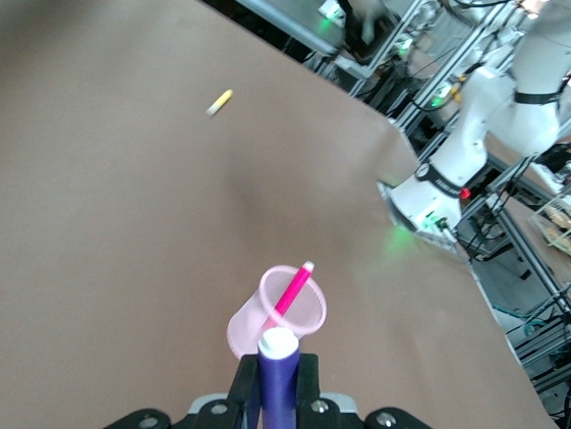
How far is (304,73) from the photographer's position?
1.485m

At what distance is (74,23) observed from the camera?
2.754 feet

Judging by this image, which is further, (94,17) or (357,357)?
(94,17)

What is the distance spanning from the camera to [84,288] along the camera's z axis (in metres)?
0.442

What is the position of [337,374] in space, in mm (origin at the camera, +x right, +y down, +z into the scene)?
(73, 225, 543)

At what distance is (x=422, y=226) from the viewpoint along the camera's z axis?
1019 millimetres

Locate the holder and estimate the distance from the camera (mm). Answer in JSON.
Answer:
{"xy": [248, 332], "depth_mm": 469}

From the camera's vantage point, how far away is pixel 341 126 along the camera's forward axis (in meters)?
1.287

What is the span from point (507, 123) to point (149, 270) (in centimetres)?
82.9

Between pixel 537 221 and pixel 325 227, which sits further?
pixel 537 221

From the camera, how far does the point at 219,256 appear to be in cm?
58.5

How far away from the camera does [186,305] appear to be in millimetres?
497

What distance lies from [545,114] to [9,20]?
3.466 feet

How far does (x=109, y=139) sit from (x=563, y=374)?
184.3cm

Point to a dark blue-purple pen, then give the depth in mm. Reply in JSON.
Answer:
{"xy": [277, 418], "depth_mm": 152}

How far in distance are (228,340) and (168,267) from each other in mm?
125

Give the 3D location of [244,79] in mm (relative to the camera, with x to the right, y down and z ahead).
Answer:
(-113, -376, 1125)

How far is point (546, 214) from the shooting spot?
1.790 meters

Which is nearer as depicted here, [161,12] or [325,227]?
[325,227]
